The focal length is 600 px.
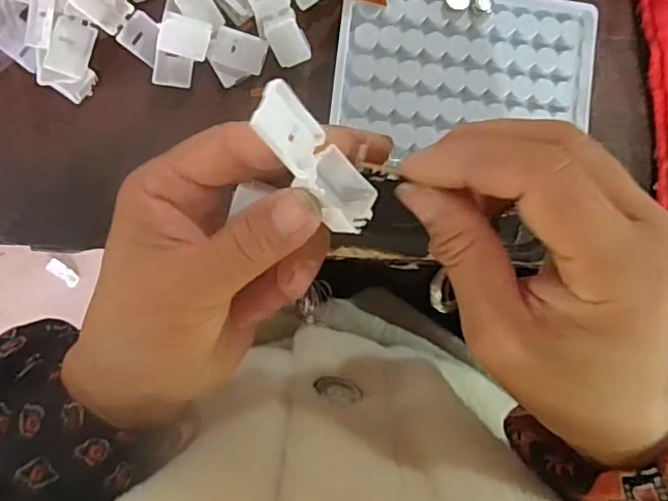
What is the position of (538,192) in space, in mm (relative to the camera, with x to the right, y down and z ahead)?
(58, -17, 174)

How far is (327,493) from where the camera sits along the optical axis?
0.251m

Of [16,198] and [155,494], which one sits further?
[16,198]

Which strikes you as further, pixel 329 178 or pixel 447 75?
pixel 447 75

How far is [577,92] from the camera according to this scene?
0.305 metres

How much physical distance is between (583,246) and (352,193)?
7.8 centimetres

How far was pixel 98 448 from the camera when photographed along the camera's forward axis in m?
0.233

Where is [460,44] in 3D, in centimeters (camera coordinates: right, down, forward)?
(6.4, -10.5, 29.5)

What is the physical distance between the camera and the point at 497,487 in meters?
0.235

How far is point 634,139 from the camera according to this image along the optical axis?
0.340 m

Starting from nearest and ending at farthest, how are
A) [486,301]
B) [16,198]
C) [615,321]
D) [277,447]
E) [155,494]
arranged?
1. [615,321]
2. [486,301]
3. [155,494]
4. [277,447]
5. [16,198]

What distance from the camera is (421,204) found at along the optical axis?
0.673 feet

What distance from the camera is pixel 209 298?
207mm

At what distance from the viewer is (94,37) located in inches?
11.31

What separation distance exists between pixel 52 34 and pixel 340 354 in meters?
0.224

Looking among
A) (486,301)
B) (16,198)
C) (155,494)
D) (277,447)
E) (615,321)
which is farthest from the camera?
(16,198)

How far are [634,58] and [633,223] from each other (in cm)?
20.6

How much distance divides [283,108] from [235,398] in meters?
0.165

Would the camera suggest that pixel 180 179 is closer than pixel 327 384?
Yes

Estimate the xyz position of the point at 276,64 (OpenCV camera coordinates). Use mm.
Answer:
(-30, -99, 306)

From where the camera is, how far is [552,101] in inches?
11.94

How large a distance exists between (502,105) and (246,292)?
16.3 centimetres

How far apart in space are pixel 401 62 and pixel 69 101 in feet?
0.567
